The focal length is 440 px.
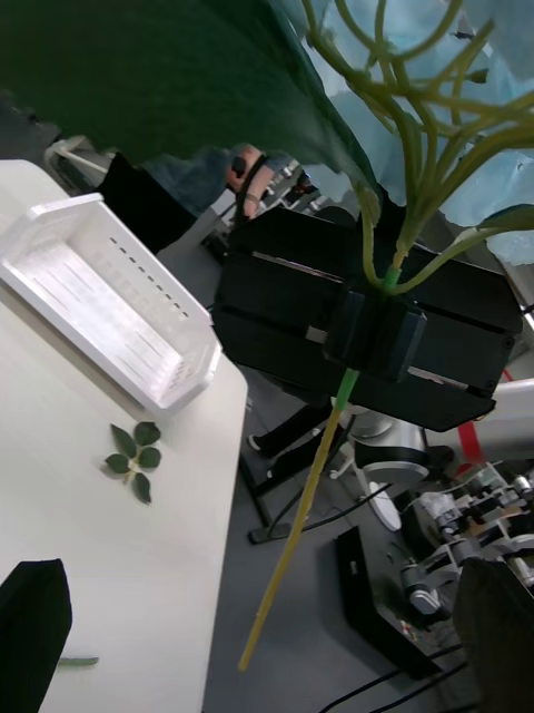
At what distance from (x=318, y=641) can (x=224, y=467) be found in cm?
164.1

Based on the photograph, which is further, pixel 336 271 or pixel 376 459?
pixel 376 459

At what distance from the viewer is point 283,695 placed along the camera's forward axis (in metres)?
1.634

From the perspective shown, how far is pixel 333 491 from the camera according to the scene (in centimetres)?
320.5

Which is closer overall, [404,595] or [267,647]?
[267,647]

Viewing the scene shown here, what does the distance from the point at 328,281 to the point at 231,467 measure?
0.711 metres

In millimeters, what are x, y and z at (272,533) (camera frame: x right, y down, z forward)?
(37, 882, 2176)

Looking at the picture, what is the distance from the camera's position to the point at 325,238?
0.181m

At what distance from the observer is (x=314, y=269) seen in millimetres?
183

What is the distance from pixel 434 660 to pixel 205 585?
7.961ft

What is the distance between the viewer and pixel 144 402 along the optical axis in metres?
0.696

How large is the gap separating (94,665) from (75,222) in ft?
2.246

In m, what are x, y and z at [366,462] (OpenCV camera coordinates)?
(0.123, 0.128, 0.527)

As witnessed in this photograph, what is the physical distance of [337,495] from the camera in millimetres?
3230

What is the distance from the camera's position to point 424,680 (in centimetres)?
239.6

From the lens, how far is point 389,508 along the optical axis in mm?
3784

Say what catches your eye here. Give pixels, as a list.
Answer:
- blue flower [446,123]

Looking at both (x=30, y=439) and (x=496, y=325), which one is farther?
(x=30, y=439)
